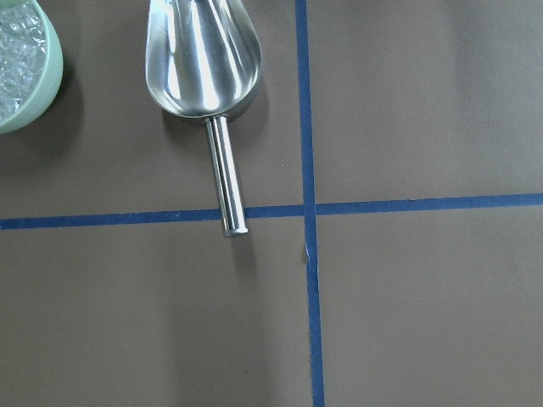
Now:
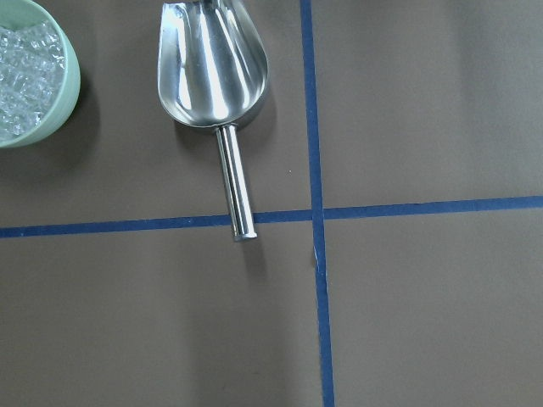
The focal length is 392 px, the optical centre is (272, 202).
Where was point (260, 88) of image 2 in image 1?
[252, 79]
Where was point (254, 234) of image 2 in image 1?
[245, 229]
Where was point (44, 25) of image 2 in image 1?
[25, 6]
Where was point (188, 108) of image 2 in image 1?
[177, 97]
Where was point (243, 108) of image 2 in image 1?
[235, 99]
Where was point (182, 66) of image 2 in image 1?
[171, 54]
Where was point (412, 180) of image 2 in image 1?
[406, 176]
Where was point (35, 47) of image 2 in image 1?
[14, 29]
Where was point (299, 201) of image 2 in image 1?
[291, 196]
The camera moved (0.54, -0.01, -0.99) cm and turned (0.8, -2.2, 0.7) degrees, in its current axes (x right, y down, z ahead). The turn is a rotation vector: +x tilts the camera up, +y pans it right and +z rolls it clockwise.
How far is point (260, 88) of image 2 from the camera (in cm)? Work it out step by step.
Same point in image 1: (252, 79)
Lens distortion: small
With the camera's turn undone = (252, 79) rotated by (-0.8, 2.2, -0.7) degrees = (266, 85)
Disparity in x = 266 − 260 = 6 px, too small to triangulate
Depth by eye ≈ 33.2 cm
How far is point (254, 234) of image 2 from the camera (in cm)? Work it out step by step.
Same point in image 1: (245, 229)
Lens distortion: small
With the camera's turn undone = (245, 229) rotated by (-0.8, 2.2, -0.7) degrees = (260, 235)
Disparity in x = 260 − 254 = 6 px, too small to triangulate
Depth by eye ≈ 30.3 cm
